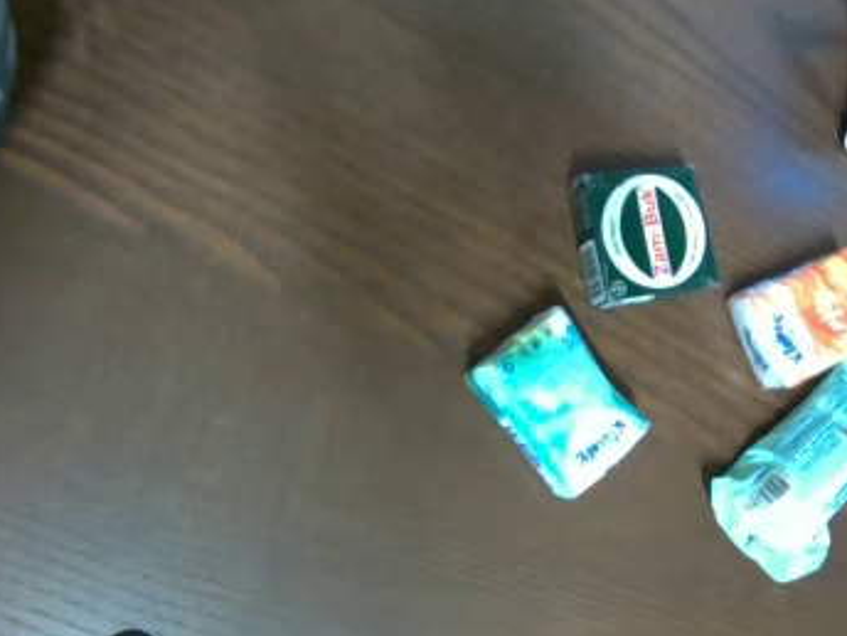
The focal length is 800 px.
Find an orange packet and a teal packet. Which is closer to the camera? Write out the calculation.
Orange packet: at (808, 316), depth ≈ 41.1 cm
Teal packet: at (572, 422), depth ≈ 35.9 cm
Comparison: 35.9 < 41.1
Answer: teal packet
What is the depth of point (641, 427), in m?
0.373
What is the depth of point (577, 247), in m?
0.402
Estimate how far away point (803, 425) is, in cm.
41.4
